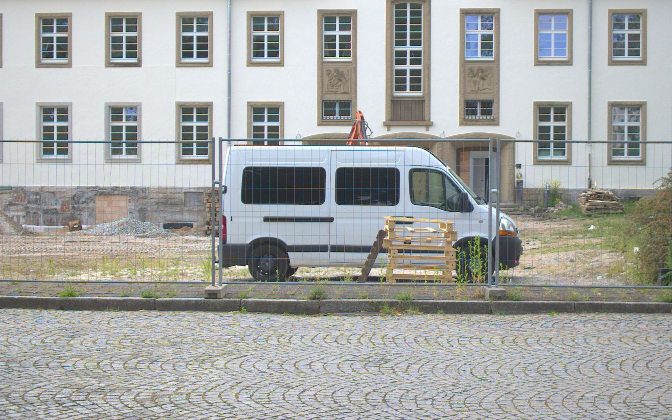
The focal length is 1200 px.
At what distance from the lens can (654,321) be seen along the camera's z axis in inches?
545

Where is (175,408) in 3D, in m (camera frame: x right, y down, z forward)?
(-1.03, 1.31, 7.80)

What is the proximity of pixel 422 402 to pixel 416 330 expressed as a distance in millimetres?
4379

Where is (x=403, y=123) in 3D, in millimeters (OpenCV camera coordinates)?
(2842, -3346, 48910)

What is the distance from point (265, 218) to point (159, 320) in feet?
24.7

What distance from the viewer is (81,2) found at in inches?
1968

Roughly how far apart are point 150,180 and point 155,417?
4285 centimetres

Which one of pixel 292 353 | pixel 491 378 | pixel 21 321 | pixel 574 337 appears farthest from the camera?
pixel 21 321

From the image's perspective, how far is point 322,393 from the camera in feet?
27.4

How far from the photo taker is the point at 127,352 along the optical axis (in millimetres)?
10609

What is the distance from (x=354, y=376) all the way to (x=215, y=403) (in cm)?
153

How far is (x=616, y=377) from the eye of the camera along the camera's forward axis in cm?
931

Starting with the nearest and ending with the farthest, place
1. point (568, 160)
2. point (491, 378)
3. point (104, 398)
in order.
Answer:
1. point (104, 398)
2. point (491, 378)
3. point (568, 160)

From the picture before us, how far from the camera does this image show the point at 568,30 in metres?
48.6

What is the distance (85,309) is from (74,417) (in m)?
7.48

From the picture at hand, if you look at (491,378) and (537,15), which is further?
(537,15)

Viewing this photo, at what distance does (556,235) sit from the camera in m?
32.4

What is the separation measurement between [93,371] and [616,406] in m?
4.04

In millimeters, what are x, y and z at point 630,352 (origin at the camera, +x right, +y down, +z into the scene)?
(2643, 1295, 10676)

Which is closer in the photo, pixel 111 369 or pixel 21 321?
pixel 111 369

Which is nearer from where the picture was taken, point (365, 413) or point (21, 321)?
point (365, 413)

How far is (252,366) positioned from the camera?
384 inches

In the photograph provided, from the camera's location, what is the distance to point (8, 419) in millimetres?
7627
